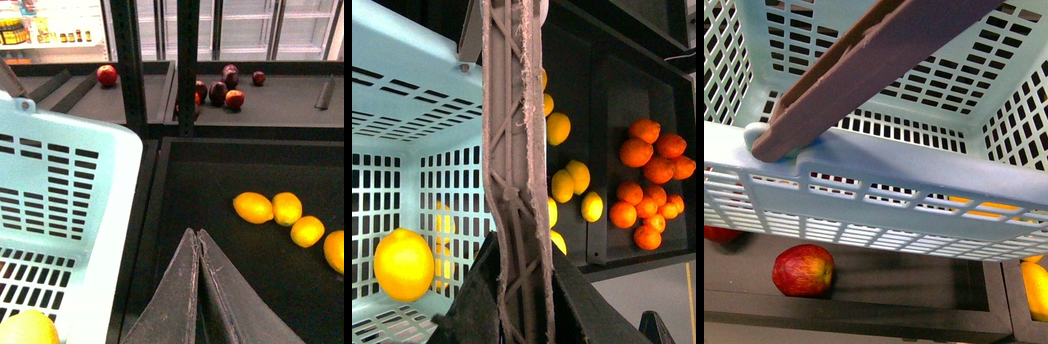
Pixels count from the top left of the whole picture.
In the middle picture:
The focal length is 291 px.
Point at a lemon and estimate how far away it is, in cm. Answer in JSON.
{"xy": [404, 263], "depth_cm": 30.4}
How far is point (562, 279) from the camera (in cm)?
7.1
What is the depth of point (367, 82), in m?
0.194
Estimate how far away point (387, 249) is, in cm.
30.9
